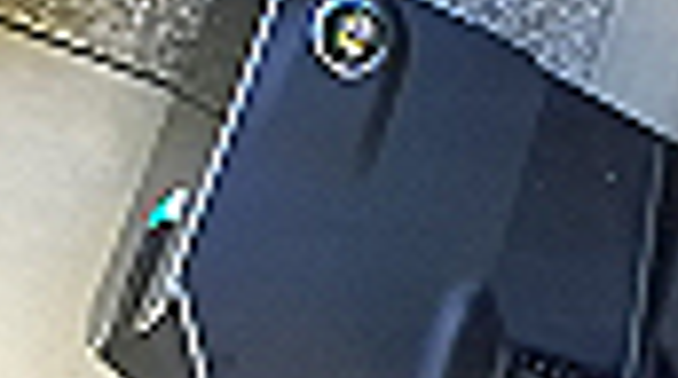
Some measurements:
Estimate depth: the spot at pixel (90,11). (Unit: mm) approx. 722mm
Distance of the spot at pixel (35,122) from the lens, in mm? approx. 718mm
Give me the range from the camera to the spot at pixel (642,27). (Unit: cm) approx. 93.5cm
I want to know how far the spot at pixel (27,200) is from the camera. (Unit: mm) approx. 723mm
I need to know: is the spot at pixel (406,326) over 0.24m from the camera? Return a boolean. true
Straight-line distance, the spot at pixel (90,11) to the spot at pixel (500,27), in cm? approx. 45.4cm
